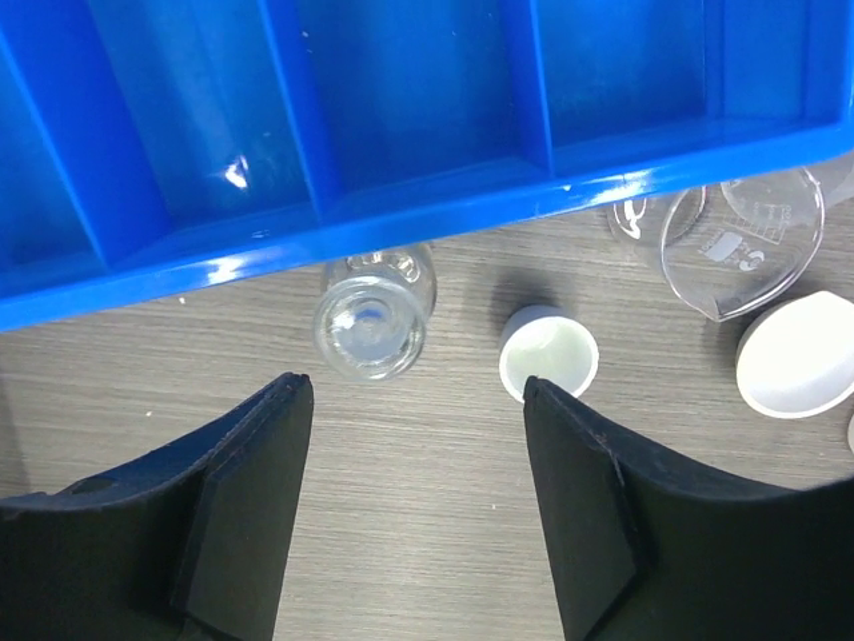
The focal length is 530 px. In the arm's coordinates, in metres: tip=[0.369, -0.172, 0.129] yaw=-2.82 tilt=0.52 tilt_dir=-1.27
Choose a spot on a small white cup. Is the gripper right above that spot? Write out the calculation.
Small white cup: at (547, 346)
Where the gripper would land: (415, 350)
Error right in the picture ≈ 0.063 m
Error up in the picture ≈ -0.026 m
Picture right, in the arm's axes = (cos(yaw), sin(yaw)) = (cos(-2.82), sin(-2.82)) = (-0.949, -0.316)
Picture up, in the arm's axes = (-sin(yaw), cos(yaw)) = (0.316, -0.949)
Move = error right × picture right + error up × picture up = 0.063 × (-0.949, -0.316) + (-0.026) × (0.316, -0.949) = (-0.068, 0.005) m
Target = tip + move = (0.369, -0.172) + (-0.068, 0.005) = (0.301, -0.167) m
Length of the move = √((-0.068)² + 0.005²) = 0.068 m
Lined up (within 0.02 m)? 0.068 ≥ 0.02, so no
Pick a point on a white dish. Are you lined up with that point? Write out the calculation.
White dish: at (795, 353)
Where the gripper would land: (415, 350)
Error right in the picture ≈ 0.194 m
Error up in the picture ≈ -0.035 m
Picture right, in the arm's axes = (cos(yaw), sin(yaw)) = (cos(-2.82), sin(-2.82)) = (-0.949, -0.316)
Picture up, in the arm's axes = (-sin(yaw), cos(yaw)) = (0.316, -0.949)
Move = error right × picture right + error up × picture up = 0.194 × (-0.949, -0.316) + (-0.035) × (0.316, -0.949) = (-0.195, -0.028) m
Target = tip + move = (0.369, -0.172) + (-0.195, -0.028) = (0.174, -0.200) m
Length of the move = √((-0.195)² + (-0.028)²) = 0.197 m
Lined up (within 0.02 m)? 0.197 ≥ 0.02, so no
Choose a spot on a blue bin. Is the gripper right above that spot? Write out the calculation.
Blue bin: at (196, 143)
Where the gripper would land: (415, 350)
Error right in the picture ≈ -0.096 m
Error up in the picture ≈ 0.063 m
Picture right, in the arm's axes = (cos(yaw), sin(yaw)) = (cos(-2.82), sin(-2.82)) = (-0.949, -0.316)
Picture up, in the arm's axes = (-sin(yaw), cos(yaw)) = (0.316, -0.949)
Move = error right × picture right + error up × picture up = -0.096 × (-0.949, -0.316) + 0.063 × (0.316, -0.949) = (0.111, -0.029) m
Target = tip + move = (0.369, -0.172) + (0.111, -0.029) = (0.480, -0.201) m
Length of the move = √(0.111² + (-0.029)²) = 0.115 m
Lined up (within 0.02 m)? 0.115 ≥ 0.02, so no
